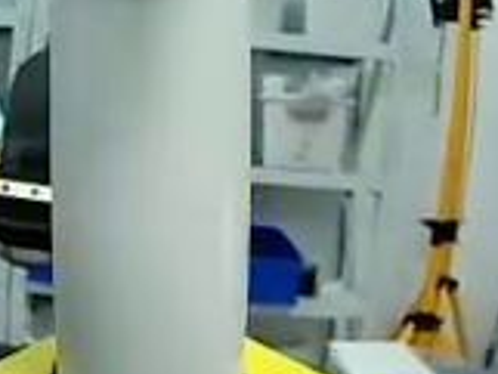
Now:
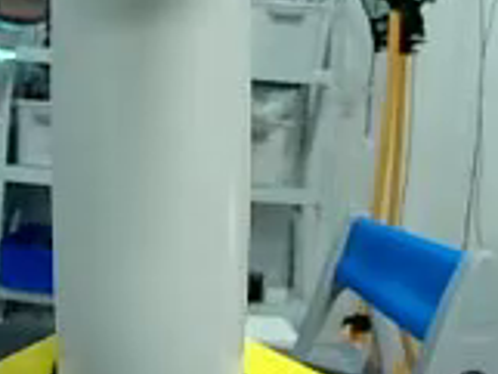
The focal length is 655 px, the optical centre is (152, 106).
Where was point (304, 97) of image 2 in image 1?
[361, 74]
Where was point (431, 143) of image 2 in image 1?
[488, 126]
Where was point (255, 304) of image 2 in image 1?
[308, 299]
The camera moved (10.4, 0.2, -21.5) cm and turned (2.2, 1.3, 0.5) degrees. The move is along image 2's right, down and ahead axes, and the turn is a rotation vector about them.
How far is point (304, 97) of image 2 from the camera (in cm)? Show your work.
In image 1: (361, 74)
Lens distortion: too large to triangulate
Depth by eye ≈ 260.5 cm
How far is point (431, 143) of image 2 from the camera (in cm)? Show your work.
In image 1: (488, 126)
Lens distortion: too large to triangulate
Depth by eye ≈ 270.2 cm
